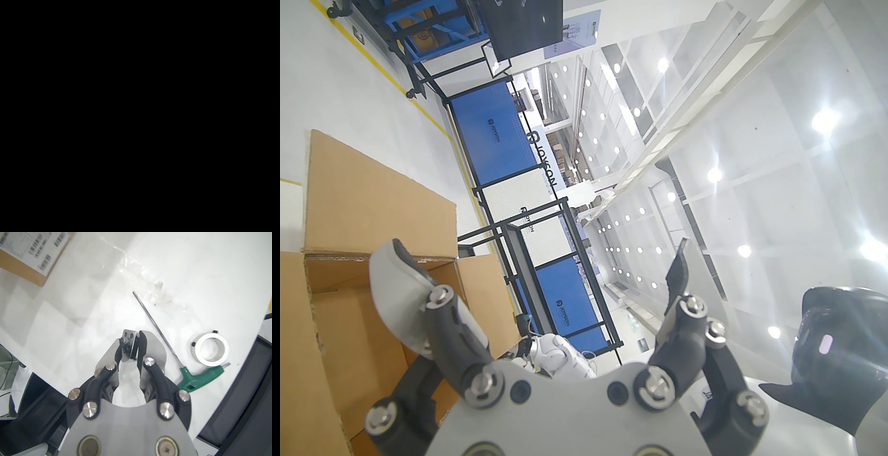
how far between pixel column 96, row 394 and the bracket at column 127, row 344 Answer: 2.8 inches
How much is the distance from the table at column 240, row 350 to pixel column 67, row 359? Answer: 12.1 inches
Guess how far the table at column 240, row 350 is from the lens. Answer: That's 5.8 inches.
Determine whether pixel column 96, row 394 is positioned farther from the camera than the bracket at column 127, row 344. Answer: no
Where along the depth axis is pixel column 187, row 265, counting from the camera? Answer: Estimated at 6.3 inches.
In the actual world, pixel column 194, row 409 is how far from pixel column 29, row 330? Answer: Best guess: 14.3 inches.
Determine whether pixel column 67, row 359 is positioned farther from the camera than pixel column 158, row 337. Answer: yes
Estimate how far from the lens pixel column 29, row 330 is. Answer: 8.4 inches, roughly.
